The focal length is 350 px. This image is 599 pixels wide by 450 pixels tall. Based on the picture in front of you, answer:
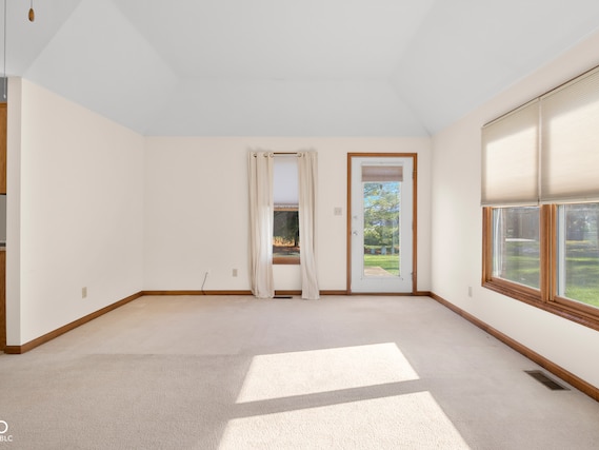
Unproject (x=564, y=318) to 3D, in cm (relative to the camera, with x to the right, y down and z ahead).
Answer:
(199, 70, 260)

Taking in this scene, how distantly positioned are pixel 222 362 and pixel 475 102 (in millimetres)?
3769

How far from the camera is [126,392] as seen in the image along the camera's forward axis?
2.41m

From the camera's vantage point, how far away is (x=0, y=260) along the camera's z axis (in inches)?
124

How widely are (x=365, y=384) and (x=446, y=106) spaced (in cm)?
353

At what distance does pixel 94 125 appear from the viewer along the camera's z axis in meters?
4.21

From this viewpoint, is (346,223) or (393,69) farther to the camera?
(346,223)

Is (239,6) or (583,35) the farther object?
(239,6)

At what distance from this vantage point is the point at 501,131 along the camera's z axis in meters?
3.45

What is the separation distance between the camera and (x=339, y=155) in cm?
545

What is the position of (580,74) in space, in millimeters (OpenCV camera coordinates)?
(1986, -1063, 2452)

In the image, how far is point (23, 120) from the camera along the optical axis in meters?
3.14

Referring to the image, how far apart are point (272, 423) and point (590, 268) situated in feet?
8.24

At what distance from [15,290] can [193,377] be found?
6.15 ft

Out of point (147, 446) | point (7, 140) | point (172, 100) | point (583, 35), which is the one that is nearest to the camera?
point (147, 446)

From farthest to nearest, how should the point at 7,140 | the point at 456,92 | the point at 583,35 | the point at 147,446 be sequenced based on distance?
the point at 456,92 > the point at 7,140 > the point at 583,35 > the point at 147,446

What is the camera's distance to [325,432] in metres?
1.96

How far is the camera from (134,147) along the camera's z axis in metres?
5.17

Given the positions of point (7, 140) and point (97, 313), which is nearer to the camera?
point (7, 140)

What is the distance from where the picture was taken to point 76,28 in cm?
307

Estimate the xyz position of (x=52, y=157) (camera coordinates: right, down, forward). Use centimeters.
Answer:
(-247, -67, 350)

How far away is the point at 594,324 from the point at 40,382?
3.90 m

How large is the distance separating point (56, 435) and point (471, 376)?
2733 millimetres
